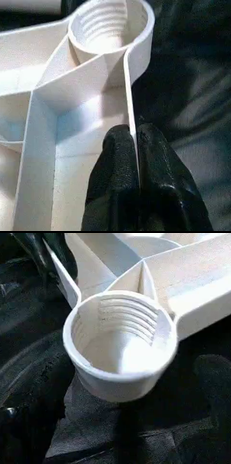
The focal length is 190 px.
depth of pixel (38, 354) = 160 mm
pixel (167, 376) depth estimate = 153 mm
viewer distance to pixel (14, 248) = 255 mm
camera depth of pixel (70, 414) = 137 mm
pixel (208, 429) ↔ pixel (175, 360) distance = 57 mm
